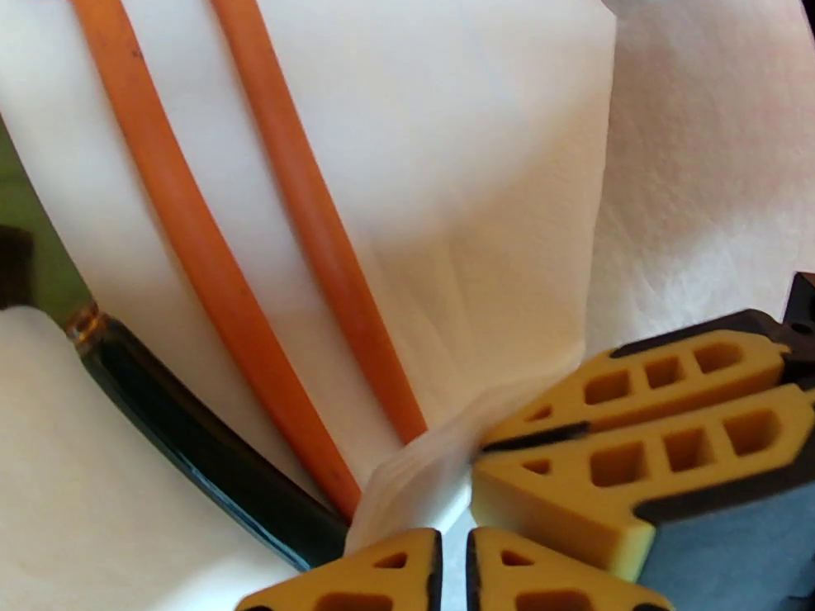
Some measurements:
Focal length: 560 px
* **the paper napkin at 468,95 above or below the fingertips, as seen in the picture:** above
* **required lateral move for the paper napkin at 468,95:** right
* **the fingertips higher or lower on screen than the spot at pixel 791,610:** higher
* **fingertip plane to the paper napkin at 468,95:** 2.6 in
